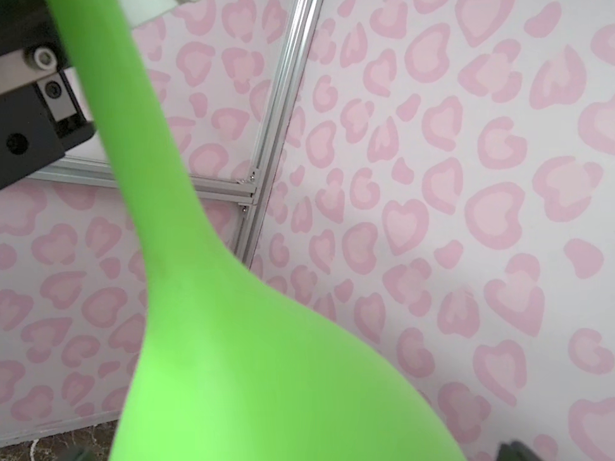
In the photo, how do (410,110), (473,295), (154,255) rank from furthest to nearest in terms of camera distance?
(410,110), (473,295), (154,255)

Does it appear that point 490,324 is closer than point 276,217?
Yes

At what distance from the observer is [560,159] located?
1.495 feet

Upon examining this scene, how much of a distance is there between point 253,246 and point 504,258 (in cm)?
45.5

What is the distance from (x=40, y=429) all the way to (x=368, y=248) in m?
0.57

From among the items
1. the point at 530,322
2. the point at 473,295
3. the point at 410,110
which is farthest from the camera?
the point at 410,110

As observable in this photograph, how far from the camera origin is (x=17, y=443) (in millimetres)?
615

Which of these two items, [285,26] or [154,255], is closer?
[154,255]

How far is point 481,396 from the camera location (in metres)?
0.50

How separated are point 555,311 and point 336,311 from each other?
0.979 feet

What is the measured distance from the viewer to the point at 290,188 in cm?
74.7

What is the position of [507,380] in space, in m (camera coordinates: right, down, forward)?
(0.220, 0.155, 0.478)

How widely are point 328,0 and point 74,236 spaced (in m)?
0.54

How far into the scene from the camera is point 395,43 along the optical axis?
1.984 feet

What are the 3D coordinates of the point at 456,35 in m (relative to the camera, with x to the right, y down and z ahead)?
(0.188, -0.231, 0.543)

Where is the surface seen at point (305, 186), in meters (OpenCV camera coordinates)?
(-0.004, -0.069, 0.718)

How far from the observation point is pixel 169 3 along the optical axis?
17.0 centimetres

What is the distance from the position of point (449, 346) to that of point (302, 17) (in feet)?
1.74

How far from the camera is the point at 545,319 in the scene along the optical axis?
17.95 inches

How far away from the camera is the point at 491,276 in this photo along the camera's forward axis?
1.634 ft

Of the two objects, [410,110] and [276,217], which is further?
[276,217]

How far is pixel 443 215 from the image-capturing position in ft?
1.78

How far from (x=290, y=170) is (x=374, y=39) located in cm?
24.1
